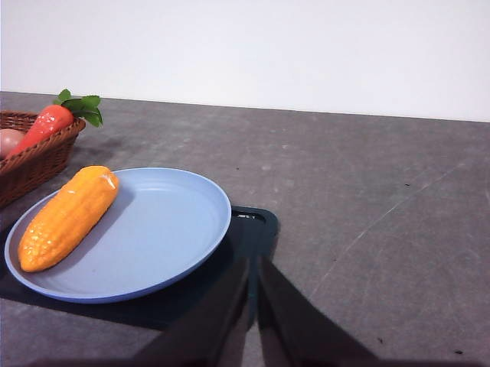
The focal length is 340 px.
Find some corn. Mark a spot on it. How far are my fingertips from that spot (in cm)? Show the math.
Where the fingertips would meet: at (253, 265), depth ≈ 12.3 cm
Corn: at (69, 216), depth ≈ 30.8 cm
Forward = object depth − fingertip depth = 30.8 − 12.3 = 18.5 cm
Right of the fingertips ≈ -16.3 cm
Down from the fingertips ≈ 0.1 cm
Distance = √(forward² + right² + down²) = √(18.5² + (-16.3)² + 0.1²) = 24.7 cm
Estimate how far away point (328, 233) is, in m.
0.358
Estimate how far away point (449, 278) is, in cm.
30.2
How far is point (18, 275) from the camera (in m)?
0.264
